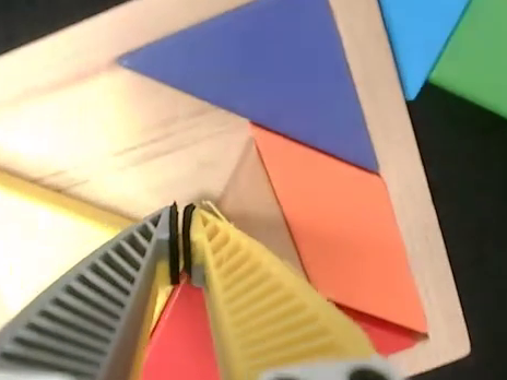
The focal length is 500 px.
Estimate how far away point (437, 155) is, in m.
0.121
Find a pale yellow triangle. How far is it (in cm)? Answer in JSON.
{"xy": [6, 230], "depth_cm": 12.3}
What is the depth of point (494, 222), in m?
0.127
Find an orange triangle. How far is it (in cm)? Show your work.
Pixel: (334, 217)
Endpoints: (296, 246), (393, 208)
Size in the image = √((393 - 296)² + (246 - 208)²) = 104 px
Actual size ≈ 2.6 cm
Distance = focal length × actual size / size in the image = 500 × 2.6 / 104 = 12.5 cm
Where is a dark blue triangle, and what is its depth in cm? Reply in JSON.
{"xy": [279, 66], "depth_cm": 11.4}
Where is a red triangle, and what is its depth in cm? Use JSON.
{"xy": [180, 361], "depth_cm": 13.7}
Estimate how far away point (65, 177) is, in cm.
12.2
